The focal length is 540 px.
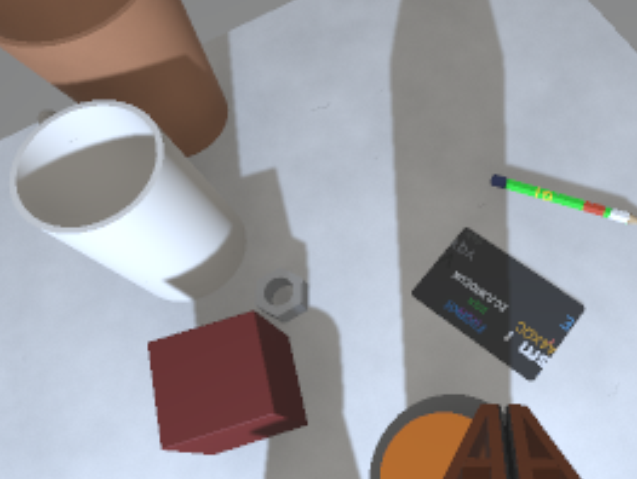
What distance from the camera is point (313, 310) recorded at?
12.66 inches

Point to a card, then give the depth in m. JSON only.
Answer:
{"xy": [500, 303], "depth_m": 0.291}

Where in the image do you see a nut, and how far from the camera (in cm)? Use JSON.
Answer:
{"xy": [274, 286], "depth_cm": 32.9}

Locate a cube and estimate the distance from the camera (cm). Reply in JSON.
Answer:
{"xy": [224, 385], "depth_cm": 26.2}

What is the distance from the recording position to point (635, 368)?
255 millimetres

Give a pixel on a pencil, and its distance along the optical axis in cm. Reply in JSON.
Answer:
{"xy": [565, 199], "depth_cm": 30.0}

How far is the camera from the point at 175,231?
0.290m

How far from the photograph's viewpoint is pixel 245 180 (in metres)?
0.372

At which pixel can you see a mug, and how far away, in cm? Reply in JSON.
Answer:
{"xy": [102, 177], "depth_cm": 33.3}
